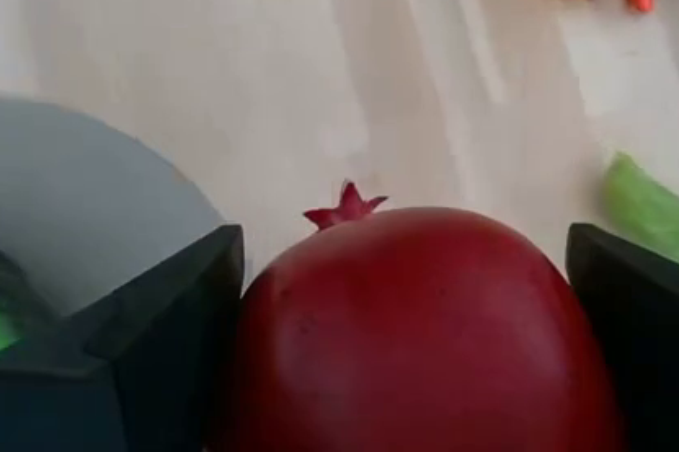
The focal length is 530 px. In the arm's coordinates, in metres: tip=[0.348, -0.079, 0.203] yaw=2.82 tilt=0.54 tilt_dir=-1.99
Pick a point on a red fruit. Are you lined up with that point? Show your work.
Red fruit: at (418, 333)
Where the gripper would land: (393, 249)
Offset right in the picture: about -0.001 m
Offset up in the picture: about -0.012 m
Picture right, in the arm's axes = (cos(yaw), sin(yaw)) = (cos(2.82), sin(2.82)) = (-0.949, 0.316)
Picture up, in the arm's axes = (-sin(yaw), cos(yaw)) = (-0.316, -0.949)
Move = offset right * picture right + offset up * picture up = -0.001 * (-0.949, 0.316) + (-0.012) * (-0.316, -0.949) = (0.005, 0.011) m
Target = tip + move = (0.348, -0.079) + (0.005, 0.011) = (0.353, -0.068) m
Distance to move = sqrt(0.005^2 + 0.011^2) = 0.012 m
Lined up (within 0.02 m)? 0.012 < 0.02, so yes
